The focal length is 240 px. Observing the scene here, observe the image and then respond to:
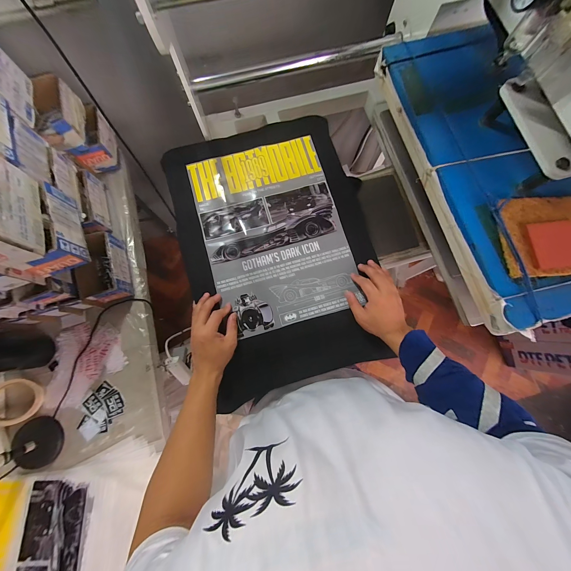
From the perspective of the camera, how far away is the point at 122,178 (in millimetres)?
717

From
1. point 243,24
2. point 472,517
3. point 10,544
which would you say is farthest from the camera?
point 243,24

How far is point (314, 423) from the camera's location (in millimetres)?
293

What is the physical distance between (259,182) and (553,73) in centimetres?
50.0

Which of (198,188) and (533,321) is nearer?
(533,321)

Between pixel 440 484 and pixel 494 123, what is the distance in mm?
574

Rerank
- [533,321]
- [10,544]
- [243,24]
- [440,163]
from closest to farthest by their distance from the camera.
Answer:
[533,321]
[440,163]
[10,544]
[243,24]

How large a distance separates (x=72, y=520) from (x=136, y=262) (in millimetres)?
602

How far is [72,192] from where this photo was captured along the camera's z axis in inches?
23.48

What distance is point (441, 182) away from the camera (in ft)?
1.466

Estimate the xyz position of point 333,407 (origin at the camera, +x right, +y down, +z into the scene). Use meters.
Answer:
(0.064, 0.163, 0.325)

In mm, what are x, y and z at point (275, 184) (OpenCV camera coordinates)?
(-22, -237, 571)

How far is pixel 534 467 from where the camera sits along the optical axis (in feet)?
0.577

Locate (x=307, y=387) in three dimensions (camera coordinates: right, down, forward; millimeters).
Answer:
(41, 192, 456)

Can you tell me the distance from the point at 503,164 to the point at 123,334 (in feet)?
2.949

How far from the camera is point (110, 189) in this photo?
27.93 inches

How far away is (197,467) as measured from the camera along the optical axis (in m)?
0.362

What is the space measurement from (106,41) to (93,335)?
0.725 metres

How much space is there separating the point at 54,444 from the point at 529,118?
45.24 inches

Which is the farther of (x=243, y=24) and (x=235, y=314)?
(x=243, y=24)

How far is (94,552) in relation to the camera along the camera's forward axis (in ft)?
1.714

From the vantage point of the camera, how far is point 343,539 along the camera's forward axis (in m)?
0.157

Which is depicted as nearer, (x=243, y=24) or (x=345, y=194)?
(x=345, y=194)
